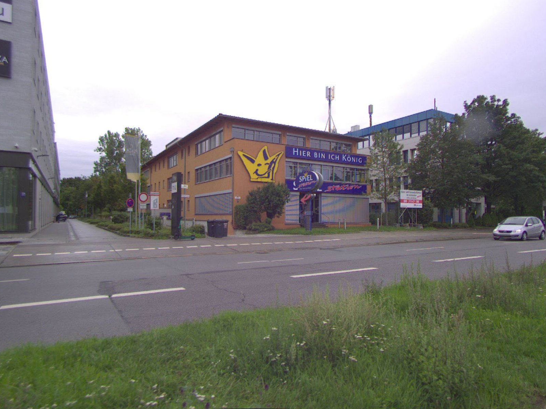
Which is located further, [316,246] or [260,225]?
[260,225]

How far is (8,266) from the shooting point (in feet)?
33.2

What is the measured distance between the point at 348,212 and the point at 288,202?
27.2 feet

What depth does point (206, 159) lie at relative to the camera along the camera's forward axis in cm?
3484

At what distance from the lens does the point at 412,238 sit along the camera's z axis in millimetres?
21684

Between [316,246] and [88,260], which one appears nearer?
[88,260]

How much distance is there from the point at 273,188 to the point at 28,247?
18.2 meters

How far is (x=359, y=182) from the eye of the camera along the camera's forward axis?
3788cm

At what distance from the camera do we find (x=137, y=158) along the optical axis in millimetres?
23224

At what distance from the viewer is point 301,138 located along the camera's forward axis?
36.6m

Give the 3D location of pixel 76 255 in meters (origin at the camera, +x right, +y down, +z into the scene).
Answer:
(-7.39, 1.85, 12.28)

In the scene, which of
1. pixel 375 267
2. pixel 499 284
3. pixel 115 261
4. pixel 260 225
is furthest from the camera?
pixel 260 225

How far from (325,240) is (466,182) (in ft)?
77.0

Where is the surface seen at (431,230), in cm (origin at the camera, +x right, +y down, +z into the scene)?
(1248, 202, 2729)

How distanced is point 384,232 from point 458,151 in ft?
60.8

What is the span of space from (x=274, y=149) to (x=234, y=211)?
7.20 metres

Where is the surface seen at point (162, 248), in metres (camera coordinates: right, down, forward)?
(-4.86, 1.88, 14.50)

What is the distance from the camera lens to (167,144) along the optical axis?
44.4m

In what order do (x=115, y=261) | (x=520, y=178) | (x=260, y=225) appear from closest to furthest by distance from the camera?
1. (x=115, y=261)
2. (x=260, y=225)
3. (x=520, y=178)

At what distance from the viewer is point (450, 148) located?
39.9 m

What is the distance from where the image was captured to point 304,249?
15.3 meters

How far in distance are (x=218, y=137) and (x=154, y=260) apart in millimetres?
22695

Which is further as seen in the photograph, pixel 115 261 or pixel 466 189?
pixel 466 189
